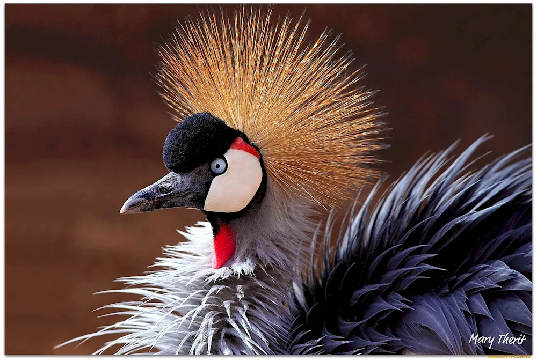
So how far away from us is the grey crowned crane in this picture (meters)? Answer in a sentence. From the lens, the grey crowned crane is about 0.602 m away.
So how far away from us is point [440, 233] in this picture (meters)? Answer in a sentence. From the lens, point [440, 233] is about 0.633 m away.
So how far away from us is point [205, 292] in this picture (meters)? Answer in a sentence. From the lens, point [205, 292] is about 0.603 m away.
So how far away from us is point [436, 7] in this picture (meters)? Answer in a sentence. From the lens, point [436, 7] is about 0.706 m away.
So how far away from us is point [124, 63] in this picture (meters)? Answer in a sentence. From the lens, point [124, 63] is about 0.804 m away.
Any idea how far point [205, 292] is from the grey crowned crane @ [271, 201] (meters)? Answer in a sentence. The real-world distance between point [205, 292] and the grey crowned crane @ [271, 201] is approximately 0.085 m.
